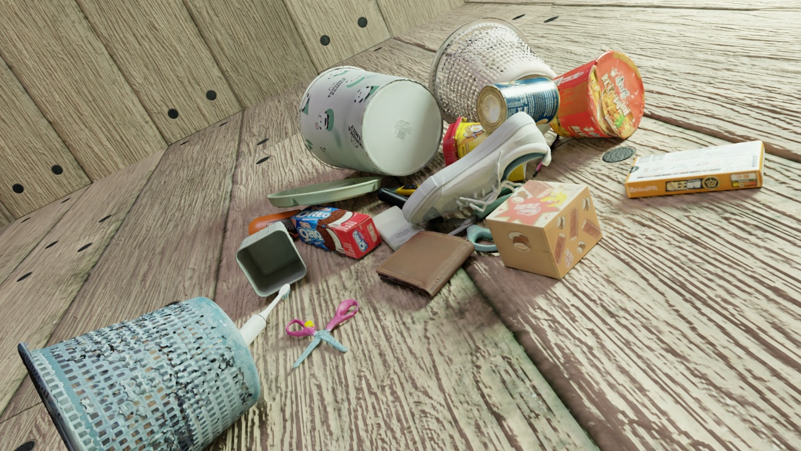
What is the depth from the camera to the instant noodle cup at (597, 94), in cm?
94.0
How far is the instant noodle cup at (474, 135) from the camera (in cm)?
95.7
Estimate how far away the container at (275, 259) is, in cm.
96.8
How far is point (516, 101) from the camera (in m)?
0.865
